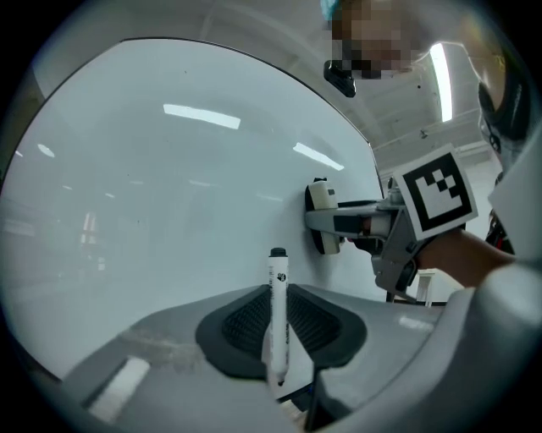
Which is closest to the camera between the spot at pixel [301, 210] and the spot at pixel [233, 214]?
spot at pixel [233, 214]
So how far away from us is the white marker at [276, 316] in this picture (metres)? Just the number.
0.096
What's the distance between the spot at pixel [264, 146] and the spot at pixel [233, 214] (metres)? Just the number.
0.131
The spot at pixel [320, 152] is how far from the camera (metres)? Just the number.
0.281
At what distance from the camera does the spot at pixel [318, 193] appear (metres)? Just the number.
0.169
